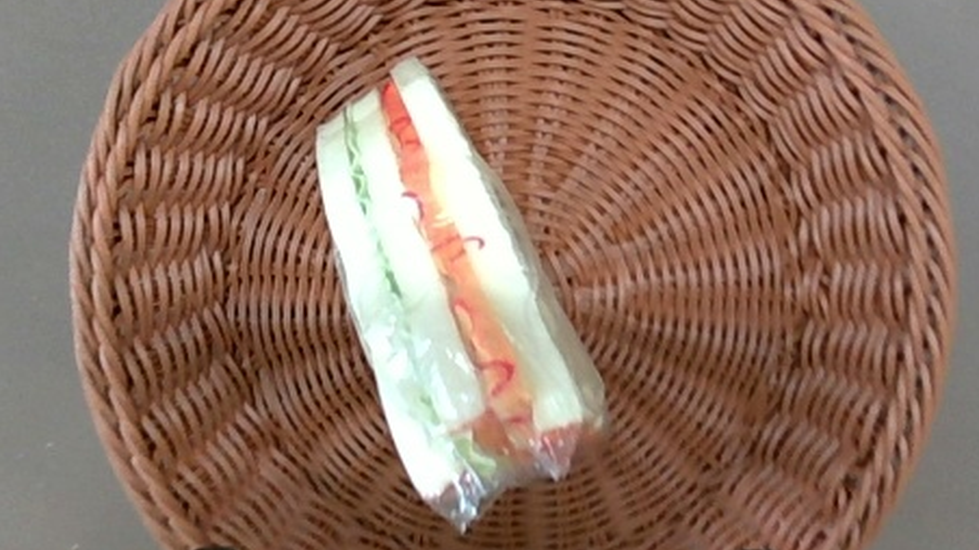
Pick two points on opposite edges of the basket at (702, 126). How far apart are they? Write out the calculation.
True span ≈ 28.7 cm
Edges: (72, 278), (951, 278)
Apparent span = 951 - 72 = 879 px
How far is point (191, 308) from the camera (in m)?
0.303
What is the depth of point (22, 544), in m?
0.338
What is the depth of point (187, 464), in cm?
29.3
